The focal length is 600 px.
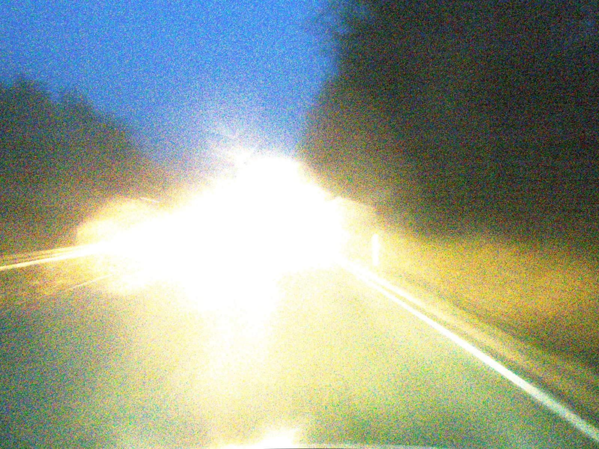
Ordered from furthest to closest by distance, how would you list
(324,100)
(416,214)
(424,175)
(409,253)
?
1. (324,100)
2. (424,175)
3. (416,214)
4. (409,253)

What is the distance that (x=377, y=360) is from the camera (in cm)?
680

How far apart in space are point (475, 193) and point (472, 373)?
14.7 meters

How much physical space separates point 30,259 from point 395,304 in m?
7.87

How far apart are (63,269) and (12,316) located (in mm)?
6214

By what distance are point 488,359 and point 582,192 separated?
9559mm

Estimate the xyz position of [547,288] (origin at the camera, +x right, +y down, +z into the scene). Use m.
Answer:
(4.34, 1.06, 10.52)

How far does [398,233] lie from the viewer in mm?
26206

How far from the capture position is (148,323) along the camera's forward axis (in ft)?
29.3

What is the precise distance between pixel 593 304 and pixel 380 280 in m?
7.35

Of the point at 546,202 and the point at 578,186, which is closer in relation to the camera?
the point at 578,186

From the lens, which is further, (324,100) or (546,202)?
(324,100)

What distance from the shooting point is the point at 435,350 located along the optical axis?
7303mm

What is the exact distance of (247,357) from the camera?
688cm

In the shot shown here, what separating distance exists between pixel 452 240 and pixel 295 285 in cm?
680

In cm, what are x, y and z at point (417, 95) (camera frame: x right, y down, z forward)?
(544, -569, 2779)

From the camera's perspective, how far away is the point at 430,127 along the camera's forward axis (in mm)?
24763

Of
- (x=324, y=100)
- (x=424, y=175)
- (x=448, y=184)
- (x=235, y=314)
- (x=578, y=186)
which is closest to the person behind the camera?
(x=235, y=314)

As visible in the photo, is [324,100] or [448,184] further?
[324,100]

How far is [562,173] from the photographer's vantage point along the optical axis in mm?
15116

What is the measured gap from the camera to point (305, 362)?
22.1 feet

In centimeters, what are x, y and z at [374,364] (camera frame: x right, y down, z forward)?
(82, 146, 660)

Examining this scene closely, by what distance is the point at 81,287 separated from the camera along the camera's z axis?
46.1 feet
